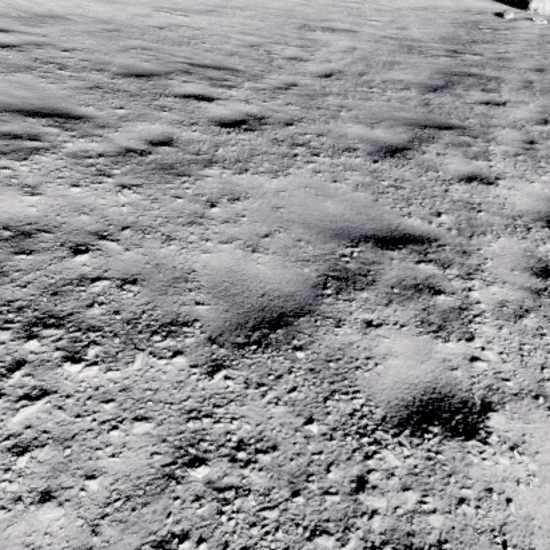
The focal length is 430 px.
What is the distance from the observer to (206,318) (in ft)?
8.84

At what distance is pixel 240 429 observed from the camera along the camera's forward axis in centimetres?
208

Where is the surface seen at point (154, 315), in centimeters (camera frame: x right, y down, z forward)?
(-76, 26, 263)

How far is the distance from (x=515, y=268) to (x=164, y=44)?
8.10m

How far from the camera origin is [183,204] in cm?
388

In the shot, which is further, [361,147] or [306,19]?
[306,19]

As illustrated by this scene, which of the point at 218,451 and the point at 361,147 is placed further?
the point at 361,147

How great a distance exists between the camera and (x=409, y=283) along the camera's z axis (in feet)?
11.3

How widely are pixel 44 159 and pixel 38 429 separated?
3.04 meters

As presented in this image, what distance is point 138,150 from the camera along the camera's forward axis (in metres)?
4.66

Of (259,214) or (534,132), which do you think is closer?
(259,214)

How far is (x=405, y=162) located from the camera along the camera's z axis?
5.78 metres

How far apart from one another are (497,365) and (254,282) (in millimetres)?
1706

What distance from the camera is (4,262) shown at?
9.17 ft

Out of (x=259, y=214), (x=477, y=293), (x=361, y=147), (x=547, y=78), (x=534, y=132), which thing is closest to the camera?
(x=477, y=293)

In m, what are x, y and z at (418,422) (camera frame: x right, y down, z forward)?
(0.78, 0.81, 2.33)

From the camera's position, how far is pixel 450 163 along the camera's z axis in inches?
235

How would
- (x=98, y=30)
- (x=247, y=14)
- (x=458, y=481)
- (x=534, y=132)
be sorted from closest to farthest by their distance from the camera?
(x=458, y=481)
(x=534, y=132)
(x=98, y=30)
(x=247, y=14)

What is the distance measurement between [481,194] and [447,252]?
177 centimetres

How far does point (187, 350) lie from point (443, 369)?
1600 mm

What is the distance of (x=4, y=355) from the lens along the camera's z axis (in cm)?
217

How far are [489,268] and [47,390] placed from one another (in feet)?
11.7

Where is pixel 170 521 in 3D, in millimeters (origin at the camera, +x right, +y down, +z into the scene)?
(-433, 1015, 1669)
